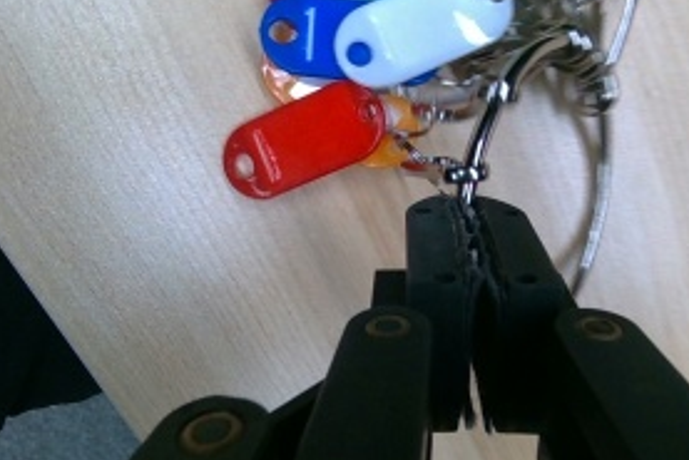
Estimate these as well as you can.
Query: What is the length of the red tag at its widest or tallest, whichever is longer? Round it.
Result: roughly 5 centimetres
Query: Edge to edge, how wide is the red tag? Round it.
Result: roughly 2 centimetres
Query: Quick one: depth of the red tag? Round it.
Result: roughly 14 centimetres
